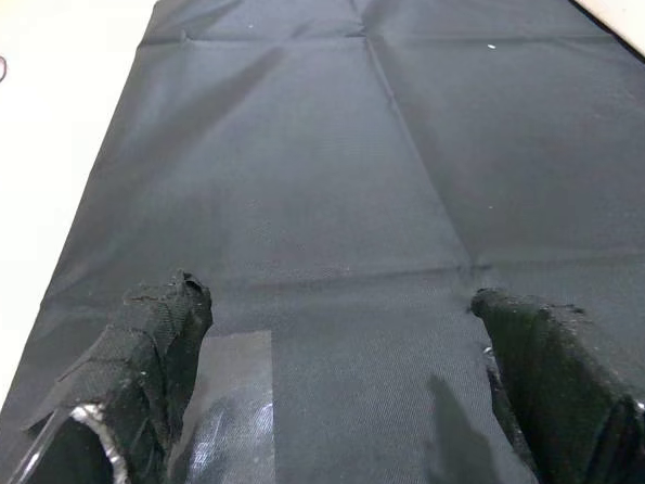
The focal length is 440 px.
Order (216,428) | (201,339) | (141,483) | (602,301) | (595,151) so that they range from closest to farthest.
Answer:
1. (141,483)
2. (201,339)
3. (216,428)
4. (602,301)
5. (595,151)

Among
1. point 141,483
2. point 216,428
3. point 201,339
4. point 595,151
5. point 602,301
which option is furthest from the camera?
point 595,151

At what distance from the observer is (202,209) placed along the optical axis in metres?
0.258

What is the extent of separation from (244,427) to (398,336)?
7.7cm

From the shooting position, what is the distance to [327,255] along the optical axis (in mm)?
236

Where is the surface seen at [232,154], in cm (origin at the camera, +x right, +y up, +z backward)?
(-6.0, 5.8, -29.2)

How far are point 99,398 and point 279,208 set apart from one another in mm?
206

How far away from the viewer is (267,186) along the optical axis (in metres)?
0.274

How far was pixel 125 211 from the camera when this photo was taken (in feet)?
0.833

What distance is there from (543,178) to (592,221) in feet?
0.134

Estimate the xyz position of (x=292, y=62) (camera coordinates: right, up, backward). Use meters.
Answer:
(-0.026, 0.154, -0.379)

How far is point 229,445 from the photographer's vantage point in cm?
16.7

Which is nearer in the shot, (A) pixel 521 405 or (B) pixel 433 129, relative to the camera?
(A) pixel 521 405

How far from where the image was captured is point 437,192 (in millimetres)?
271

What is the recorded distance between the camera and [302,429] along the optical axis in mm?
171

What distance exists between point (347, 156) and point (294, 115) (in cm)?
6.1

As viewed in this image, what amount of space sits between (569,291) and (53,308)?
0.253 m

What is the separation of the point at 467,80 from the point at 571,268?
0.191m

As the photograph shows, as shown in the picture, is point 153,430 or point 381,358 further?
point 381,358

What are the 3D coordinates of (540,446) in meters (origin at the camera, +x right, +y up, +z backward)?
(0.039, -0.037, -0.079)

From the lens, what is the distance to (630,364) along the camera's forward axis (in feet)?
0.220

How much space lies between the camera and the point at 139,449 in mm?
68

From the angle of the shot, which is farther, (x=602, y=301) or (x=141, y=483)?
(x=602, y=301)
